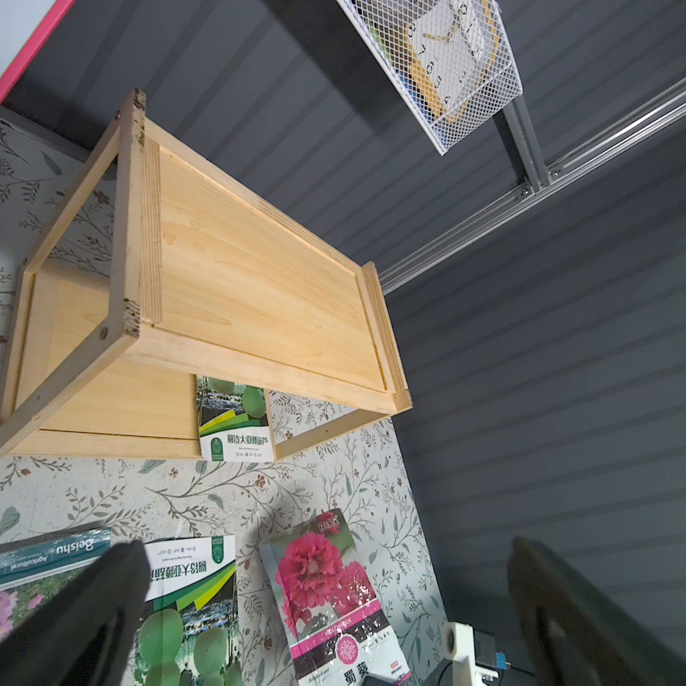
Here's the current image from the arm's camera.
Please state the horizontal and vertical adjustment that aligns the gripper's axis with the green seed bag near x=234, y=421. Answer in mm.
108 millimetres to the left; 208 millimetres down.
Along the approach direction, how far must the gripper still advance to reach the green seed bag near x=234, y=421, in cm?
32.0 centimetres.
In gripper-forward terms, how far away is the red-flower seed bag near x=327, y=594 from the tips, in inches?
8.0 inches.
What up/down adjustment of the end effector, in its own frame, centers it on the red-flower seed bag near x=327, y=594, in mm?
342 millimetres down.
